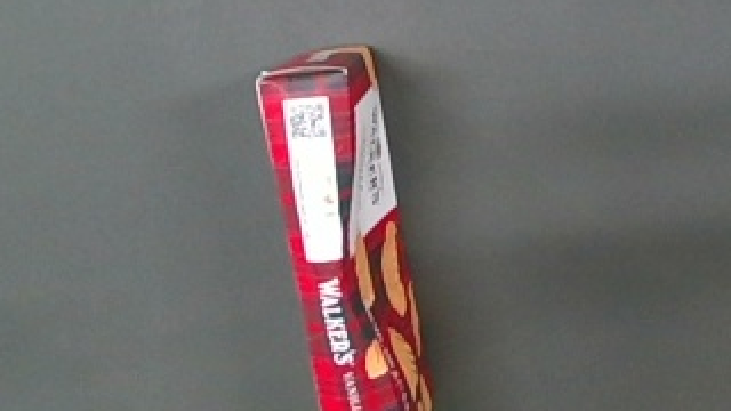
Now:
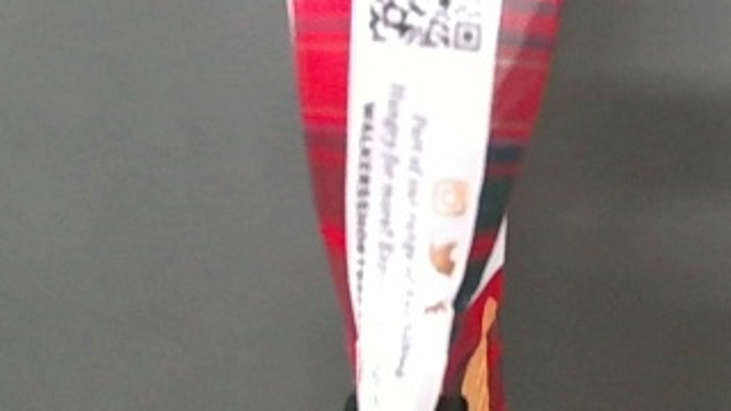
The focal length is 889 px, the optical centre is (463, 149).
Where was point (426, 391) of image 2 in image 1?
moved
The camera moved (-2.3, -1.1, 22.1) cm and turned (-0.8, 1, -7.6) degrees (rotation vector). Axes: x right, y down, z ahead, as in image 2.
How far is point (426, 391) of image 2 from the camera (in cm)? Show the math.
Match in image 1: it moved, so can't triangulate
Estimated depth ≈ 12.4 cm
